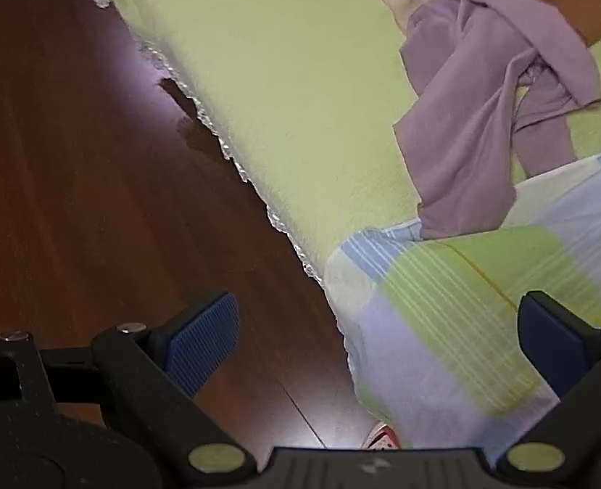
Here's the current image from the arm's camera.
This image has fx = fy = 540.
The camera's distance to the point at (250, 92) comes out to 603mm.
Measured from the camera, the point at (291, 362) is 932mm away.
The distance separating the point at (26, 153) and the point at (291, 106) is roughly 860mm.
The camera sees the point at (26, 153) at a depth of 1155mm.
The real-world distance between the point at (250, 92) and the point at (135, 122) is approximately 603mm.
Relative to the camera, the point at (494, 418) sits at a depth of 390mm.
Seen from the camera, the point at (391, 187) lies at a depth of 531mm.
